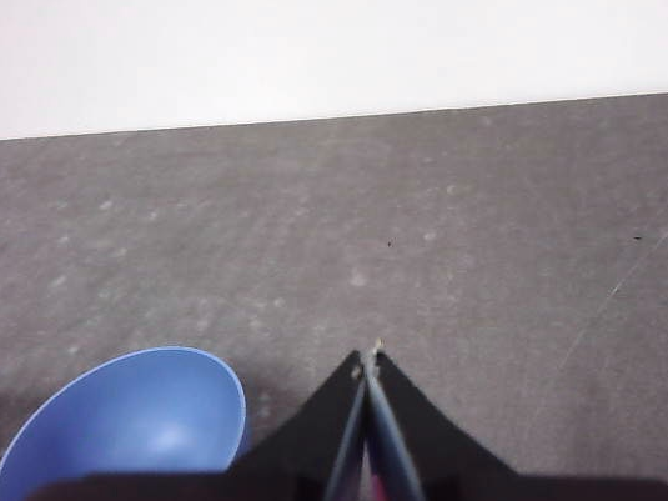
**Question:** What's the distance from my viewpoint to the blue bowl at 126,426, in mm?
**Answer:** 404 mm

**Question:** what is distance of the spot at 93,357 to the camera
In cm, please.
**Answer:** 50.9 cm

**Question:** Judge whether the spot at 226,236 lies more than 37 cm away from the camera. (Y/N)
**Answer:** Y

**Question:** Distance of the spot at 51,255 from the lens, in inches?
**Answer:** 25.7 in

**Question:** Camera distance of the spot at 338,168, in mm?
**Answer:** 698 mm

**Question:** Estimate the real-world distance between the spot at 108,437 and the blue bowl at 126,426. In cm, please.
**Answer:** 1.3 cm

